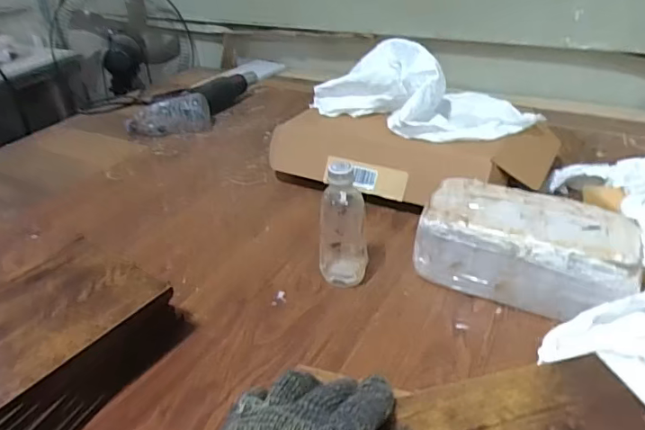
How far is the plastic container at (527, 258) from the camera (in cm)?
61.1
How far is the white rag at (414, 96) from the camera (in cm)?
84.1
